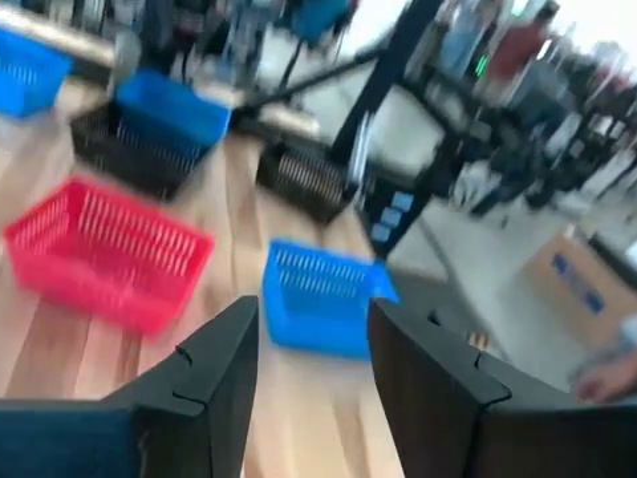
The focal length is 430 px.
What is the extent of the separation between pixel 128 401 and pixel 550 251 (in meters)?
3.339

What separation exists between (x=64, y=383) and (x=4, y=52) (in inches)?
18.71

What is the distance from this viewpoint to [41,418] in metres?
0.032

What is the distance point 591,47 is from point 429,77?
2.372m

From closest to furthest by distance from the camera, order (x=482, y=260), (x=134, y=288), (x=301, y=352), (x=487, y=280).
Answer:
(x=134, y=288), (x=301, y=352), (x=487, y=280), (x=482, y=260)

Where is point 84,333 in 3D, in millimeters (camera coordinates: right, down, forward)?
(-198, 80, 345)

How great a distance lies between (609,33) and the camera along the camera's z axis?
8.882 ft

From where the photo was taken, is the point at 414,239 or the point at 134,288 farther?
the point at 414,239

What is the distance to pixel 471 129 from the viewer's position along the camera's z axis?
0.904 m

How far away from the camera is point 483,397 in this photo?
62 millimetres

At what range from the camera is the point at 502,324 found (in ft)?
8.186

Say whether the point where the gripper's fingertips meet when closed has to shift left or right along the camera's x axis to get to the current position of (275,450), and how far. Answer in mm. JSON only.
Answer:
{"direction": "left", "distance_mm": 37}

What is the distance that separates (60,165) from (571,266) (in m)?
2.998

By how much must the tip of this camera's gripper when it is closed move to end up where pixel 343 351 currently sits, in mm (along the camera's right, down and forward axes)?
(25, 100, 354)

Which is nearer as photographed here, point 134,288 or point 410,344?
point 410,344

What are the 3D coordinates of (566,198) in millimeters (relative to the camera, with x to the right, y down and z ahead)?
(1816, -298, 3316)

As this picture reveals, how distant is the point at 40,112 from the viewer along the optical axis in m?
0.545

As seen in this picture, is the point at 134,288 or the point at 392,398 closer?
the point at 392,398

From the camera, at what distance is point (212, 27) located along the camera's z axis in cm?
51.9

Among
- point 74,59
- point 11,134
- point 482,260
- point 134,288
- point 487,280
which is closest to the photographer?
point 134,288

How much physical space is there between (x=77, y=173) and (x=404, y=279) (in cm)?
205.3

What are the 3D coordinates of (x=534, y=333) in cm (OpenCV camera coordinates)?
(124.2, 55.0, 258.2)

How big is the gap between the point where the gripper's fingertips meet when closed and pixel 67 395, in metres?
0.286

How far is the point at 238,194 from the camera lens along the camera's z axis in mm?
620

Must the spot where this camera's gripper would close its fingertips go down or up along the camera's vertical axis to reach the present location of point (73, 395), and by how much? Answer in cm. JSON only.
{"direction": "down", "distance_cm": 9.7}

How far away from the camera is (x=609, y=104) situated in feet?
9.287

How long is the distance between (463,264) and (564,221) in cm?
105.2
